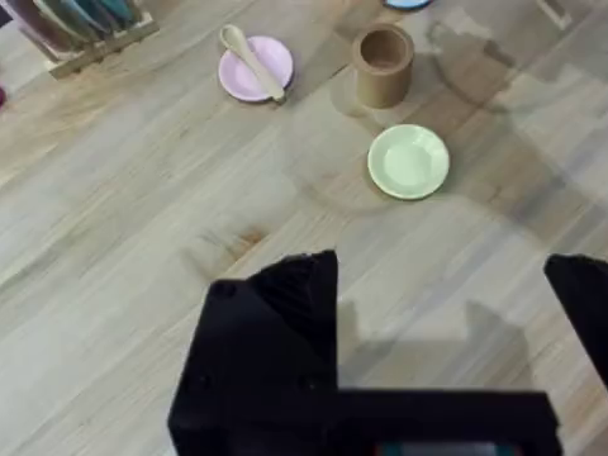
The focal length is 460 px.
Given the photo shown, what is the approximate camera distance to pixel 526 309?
1.317 ft

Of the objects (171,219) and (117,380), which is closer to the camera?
(117,380)

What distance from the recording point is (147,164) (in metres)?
0.491

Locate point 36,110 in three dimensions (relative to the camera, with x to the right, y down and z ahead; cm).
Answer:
(-29.0, -12.7, 52.7)

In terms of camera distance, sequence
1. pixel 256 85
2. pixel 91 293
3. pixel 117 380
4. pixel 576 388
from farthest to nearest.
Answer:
pixel 256 85 → pixel 91 293 → pixel 117 380 → pixel 576 388

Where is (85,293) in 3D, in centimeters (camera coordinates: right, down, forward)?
(-20.8, 6.2, 45.7)

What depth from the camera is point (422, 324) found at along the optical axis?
0.409 meters

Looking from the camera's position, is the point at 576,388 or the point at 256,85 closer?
the point at 576,388

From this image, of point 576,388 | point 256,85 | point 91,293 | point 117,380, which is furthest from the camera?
point 256,85

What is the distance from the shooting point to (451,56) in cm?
48.8

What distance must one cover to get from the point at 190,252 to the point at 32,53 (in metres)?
0.312

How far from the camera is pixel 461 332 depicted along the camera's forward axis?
0.403 meters

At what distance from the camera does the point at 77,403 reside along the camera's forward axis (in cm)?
42.6

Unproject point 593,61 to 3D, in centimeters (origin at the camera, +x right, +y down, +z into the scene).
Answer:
(30.5, -17.6, 46.7)

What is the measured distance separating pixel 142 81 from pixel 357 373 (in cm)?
38.4

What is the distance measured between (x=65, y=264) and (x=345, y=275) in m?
0.274

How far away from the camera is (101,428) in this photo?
41.7 cm

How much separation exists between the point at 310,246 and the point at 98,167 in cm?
24.0

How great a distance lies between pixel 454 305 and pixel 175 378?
0.851 feet

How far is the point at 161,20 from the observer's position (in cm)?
54.6

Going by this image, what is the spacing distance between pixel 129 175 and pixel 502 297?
386mm

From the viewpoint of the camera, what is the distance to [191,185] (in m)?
0.478

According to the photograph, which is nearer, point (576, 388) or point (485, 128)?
point (576, 388)
